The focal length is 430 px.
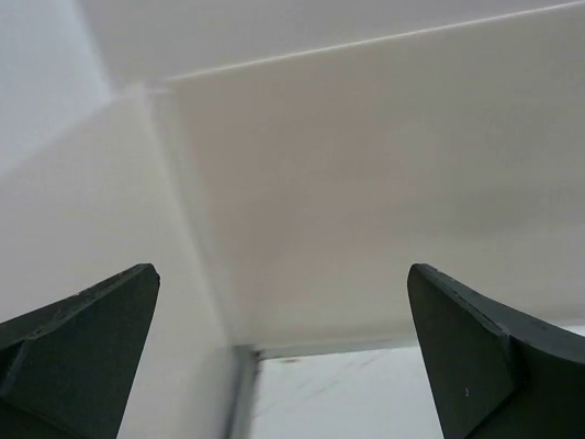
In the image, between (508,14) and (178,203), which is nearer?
(508,14)

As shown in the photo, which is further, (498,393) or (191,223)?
(191,223)

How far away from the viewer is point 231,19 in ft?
1.918

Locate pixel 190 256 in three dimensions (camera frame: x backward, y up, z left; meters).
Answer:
(-0.722, -0.062, 0.170)

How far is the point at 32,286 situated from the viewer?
1.200ft

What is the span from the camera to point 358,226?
0.722m

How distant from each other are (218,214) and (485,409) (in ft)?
2.215

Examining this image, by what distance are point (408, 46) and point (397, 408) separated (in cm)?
55.8

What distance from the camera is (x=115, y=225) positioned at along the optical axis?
1.659 ft

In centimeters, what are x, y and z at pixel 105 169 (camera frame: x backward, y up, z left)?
(-49.9, 5.7, 21.4)

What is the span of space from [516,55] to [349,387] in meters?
0.585

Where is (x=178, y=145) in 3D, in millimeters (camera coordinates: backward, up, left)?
(-682, 116, 179)

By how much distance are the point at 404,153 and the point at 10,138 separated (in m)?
0.498

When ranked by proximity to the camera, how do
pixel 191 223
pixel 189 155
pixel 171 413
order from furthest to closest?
pixel 191 223, pixel 189 155, pixel 171 413

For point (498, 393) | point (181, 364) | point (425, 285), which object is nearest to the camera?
point (498, 393)

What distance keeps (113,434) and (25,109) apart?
438 millimetres

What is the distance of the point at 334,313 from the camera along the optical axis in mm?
829

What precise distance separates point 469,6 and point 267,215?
1.391ft

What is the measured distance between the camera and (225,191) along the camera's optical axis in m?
0.717

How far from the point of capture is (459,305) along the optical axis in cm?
10.3

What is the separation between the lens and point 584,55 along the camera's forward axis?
0.550 meters

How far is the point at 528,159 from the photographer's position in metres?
0.631
